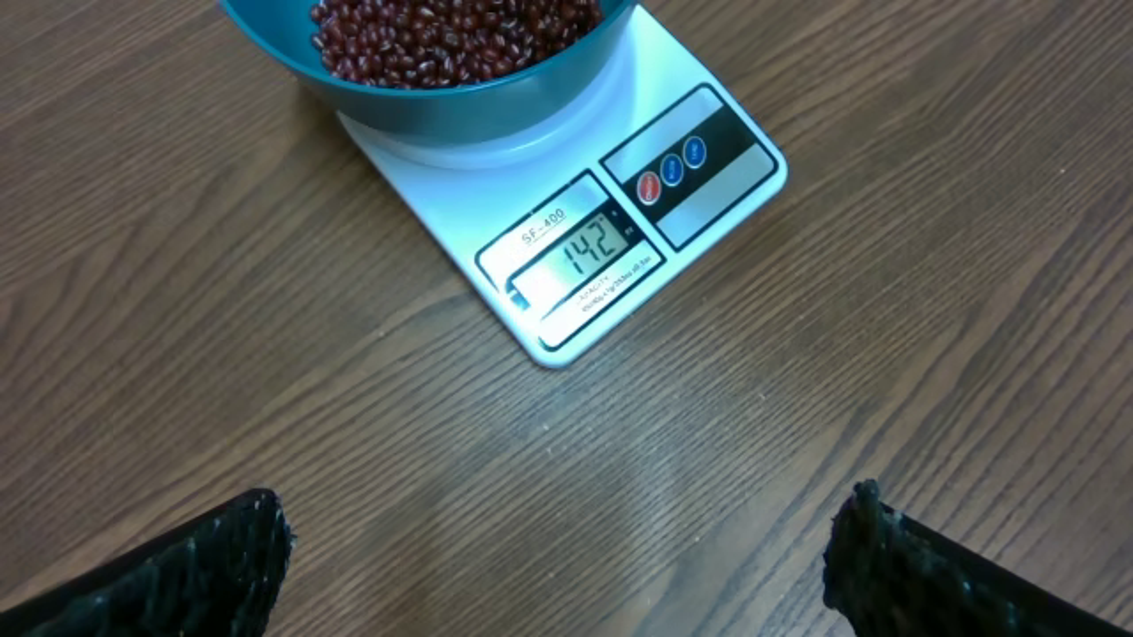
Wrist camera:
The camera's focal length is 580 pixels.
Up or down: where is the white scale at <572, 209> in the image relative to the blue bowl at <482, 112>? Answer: Down.
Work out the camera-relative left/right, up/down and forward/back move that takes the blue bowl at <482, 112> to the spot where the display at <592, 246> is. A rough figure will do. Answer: Right: 2 inches, down: 2 inches and forward: 2 inches.
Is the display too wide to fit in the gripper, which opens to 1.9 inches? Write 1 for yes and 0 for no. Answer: 0
